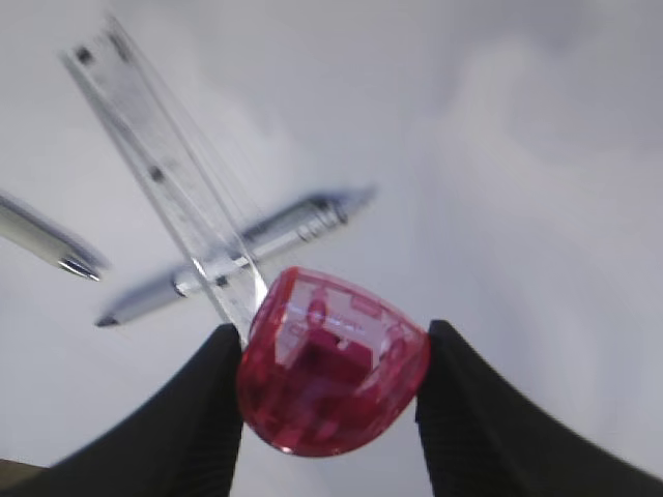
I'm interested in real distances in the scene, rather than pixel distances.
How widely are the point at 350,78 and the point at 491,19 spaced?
0.051 m

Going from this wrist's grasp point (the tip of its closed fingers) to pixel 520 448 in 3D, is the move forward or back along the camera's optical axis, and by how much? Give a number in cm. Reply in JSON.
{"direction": "back", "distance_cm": 5.2}

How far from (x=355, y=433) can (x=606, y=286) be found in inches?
5.50

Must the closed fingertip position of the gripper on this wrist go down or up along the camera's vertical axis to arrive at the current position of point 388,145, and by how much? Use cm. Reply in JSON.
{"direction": "up", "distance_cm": 5.7}

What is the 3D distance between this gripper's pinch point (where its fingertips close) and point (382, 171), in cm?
9.4

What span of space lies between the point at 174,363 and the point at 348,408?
177mm

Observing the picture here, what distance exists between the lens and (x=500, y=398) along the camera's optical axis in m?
0.083

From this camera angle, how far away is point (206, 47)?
189 millimetres

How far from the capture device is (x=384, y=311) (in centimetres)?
10.6

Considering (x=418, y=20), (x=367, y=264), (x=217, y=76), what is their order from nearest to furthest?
(x=418, y=20) < (x=217, y=76) < (x=367, y=264)

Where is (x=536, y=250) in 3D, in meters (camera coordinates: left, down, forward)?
(-0.080, 0.008, 0.202)

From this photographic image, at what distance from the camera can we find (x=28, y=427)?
0.995 ft

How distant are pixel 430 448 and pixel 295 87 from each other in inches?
5.28

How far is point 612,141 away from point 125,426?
0.576 feet

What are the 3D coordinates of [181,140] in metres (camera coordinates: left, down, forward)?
(0.061, -0.036, 0.207)

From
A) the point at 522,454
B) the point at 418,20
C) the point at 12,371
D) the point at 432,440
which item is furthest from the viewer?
the point at 12,371

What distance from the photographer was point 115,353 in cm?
26.6

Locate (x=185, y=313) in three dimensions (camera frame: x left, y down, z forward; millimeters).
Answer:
(71, 41, 246)

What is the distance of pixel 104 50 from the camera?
19.5 centimetres

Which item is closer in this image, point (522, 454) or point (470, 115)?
point (522, 454)

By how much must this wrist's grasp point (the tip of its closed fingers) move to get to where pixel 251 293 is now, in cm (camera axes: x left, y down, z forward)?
(3.6, 0.4, 11.0)

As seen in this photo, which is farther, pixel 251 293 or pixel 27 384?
pixel 27 384

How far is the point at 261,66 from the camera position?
7.43 inches

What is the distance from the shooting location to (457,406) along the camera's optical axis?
0.086 metres

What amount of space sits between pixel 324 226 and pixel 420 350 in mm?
105

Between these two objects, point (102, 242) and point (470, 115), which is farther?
point (102, 242)

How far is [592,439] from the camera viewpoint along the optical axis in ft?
0.766
